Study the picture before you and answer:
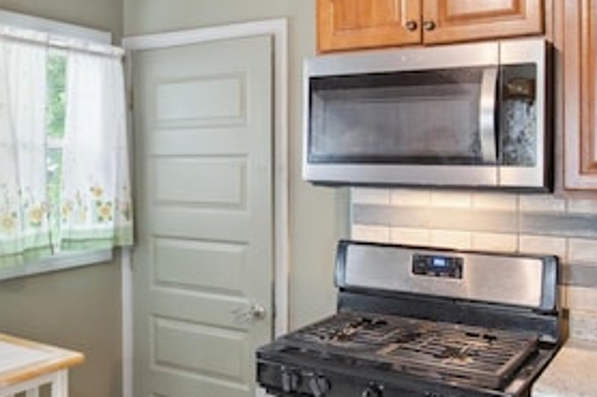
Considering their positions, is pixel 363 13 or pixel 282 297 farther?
pixel 282 297

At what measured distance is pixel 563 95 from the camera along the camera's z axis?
228 centimetres

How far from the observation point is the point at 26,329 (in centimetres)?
290

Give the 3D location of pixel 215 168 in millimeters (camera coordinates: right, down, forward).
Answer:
(-364, -129, 3176)

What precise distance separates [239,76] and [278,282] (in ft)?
2.86

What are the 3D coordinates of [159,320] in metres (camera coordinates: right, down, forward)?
(-0.64, 0.56, 3.36)

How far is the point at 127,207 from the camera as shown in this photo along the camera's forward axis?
3262 millimetres

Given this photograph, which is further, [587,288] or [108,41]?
[108,41]

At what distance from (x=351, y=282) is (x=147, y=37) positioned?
146 centimetres

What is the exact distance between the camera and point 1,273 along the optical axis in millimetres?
2755

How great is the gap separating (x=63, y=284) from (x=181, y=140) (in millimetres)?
810

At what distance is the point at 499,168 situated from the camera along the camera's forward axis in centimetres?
226

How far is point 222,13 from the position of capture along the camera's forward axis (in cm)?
316

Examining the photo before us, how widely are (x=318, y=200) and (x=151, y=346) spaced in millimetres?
1088

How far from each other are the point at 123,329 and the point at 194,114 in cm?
107

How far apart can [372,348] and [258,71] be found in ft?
4.28

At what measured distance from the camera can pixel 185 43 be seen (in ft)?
10.6

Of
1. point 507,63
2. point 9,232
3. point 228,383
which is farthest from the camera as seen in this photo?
point 228,383

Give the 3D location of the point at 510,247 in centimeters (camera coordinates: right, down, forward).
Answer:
(70, 17, 263)

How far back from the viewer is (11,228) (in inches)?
107

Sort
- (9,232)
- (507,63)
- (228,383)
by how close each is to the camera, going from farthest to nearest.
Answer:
(228,383) > (9,232) > (507,63)

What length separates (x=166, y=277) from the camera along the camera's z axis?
3.32 m

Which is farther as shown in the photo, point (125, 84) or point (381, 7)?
point (125, 84)
